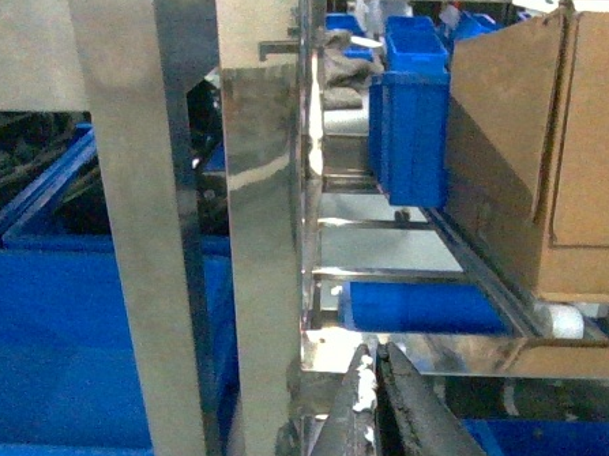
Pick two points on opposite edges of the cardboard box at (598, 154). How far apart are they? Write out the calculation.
Physical span ~ 19.1 cm
Edges: (595, 301), (602, 14)
Span in pixels = sqrt((602 - 595)**2 + (301 - 14)**2) = 287 px
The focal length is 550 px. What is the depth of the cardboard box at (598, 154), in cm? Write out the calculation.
Depth = focal length * physical span / span in pixels = 550 * 19.1 / 287 = 36.6 cm
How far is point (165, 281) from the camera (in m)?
0.300
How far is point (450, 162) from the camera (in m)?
0.677
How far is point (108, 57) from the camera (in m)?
0.240
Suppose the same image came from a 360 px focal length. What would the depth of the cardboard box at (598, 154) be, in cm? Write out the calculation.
Depth = focal length * physical span / span in pixels = 360 * 19.1 / 287 = 24.0 cm
